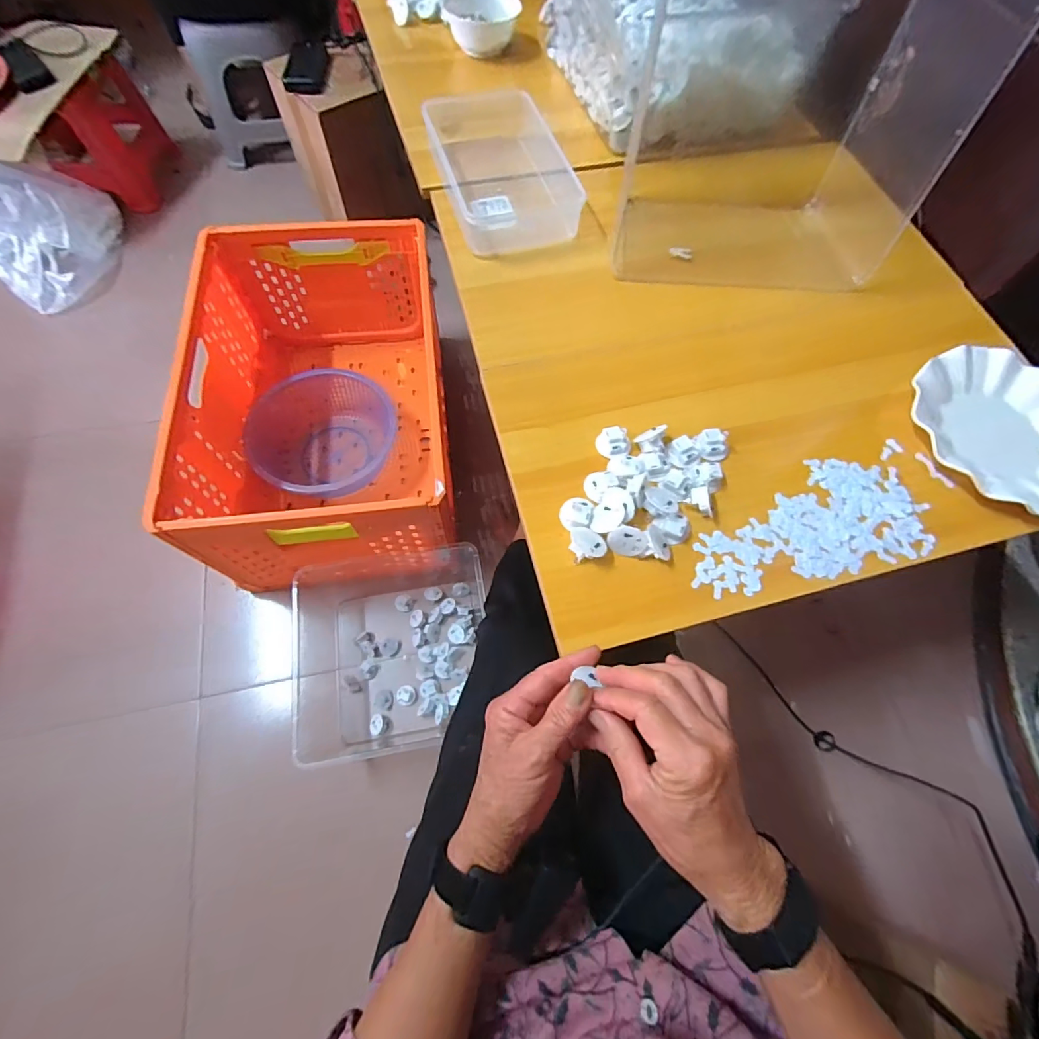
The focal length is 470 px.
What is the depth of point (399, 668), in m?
0.74
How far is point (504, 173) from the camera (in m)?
0.57
